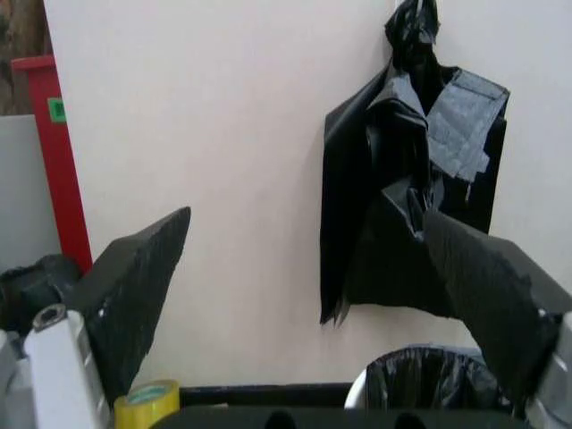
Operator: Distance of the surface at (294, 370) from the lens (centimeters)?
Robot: Looks like 61.4 centimeters.
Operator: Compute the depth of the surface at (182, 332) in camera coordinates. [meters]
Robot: Looks like 0.588 meters.
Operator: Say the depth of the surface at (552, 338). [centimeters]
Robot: Roughly 7.1 centimeters from the viewpoint.
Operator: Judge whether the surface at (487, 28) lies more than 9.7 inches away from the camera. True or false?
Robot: true
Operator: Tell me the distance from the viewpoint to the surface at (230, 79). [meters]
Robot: Roughly 0.493 meters from the viewpoint.
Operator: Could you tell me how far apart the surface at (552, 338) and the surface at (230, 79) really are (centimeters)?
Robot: Roughly 49.2 centimeters.
